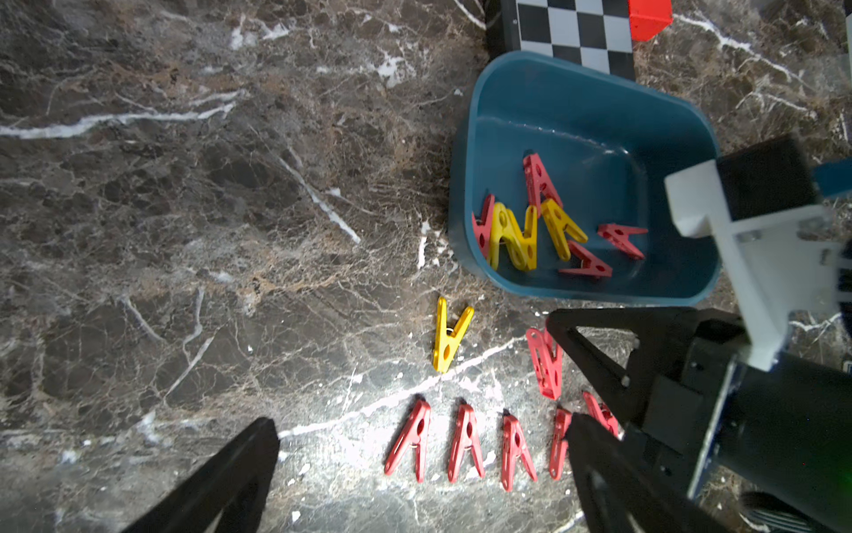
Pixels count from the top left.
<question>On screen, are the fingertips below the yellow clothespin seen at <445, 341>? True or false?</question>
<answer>true</answer>
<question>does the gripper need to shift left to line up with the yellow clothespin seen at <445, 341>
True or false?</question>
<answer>false</answer>
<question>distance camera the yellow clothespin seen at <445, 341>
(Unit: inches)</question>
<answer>9.6 inches</answer>
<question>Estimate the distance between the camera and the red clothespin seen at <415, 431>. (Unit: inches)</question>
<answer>9.2 inches</answer>
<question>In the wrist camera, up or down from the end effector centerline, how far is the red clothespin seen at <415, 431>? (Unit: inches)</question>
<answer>down 5.1 inches</answer>
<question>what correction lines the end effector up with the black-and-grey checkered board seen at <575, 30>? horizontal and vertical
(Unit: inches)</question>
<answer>right 5.7 inches, then up 5.5 inches</answer>
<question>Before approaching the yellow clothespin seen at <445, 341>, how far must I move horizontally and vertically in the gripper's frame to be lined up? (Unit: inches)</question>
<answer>right 0.9 inches, then down 3.1 inches</answer>
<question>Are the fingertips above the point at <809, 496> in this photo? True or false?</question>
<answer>true</answer>
